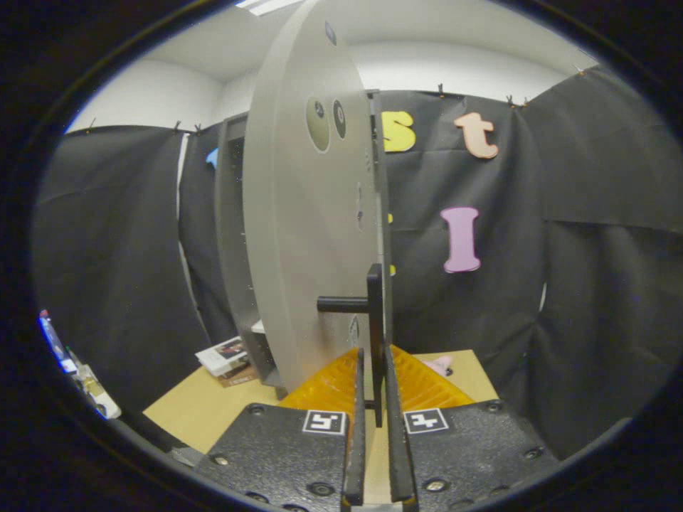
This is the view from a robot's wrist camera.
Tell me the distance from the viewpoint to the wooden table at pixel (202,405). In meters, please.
0.539 meters
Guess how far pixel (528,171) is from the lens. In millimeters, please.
766 millimeters
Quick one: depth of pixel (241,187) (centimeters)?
56.7 centimeters
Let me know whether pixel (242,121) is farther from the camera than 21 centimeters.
yep
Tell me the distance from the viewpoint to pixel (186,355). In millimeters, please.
958 millimeters
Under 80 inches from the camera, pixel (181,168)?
yep
